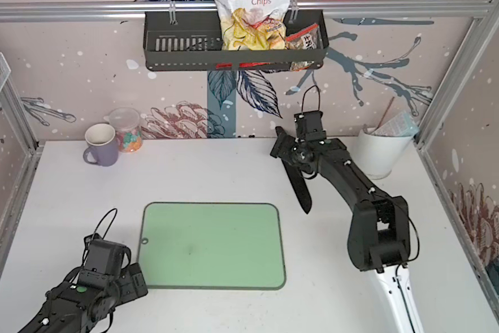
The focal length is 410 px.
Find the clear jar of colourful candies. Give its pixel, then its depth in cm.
(126, 124), 115.1 cm
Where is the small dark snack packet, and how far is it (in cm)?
(309, 38), 87.0 cm
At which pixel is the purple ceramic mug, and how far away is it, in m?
(101, 138), 1.136 m
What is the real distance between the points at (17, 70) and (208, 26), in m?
0.53
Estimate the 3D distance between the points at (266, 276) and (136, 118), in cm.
56.3
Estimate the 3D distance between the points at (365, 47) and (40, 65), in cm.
85.5
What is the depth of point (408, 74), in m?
1.13
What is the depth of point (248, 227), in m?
1.02
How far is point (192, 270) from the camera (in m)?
0.96
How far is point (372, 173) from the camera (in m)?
1.10
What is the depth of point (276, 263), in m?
0.96
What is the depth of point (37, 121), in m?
1.22
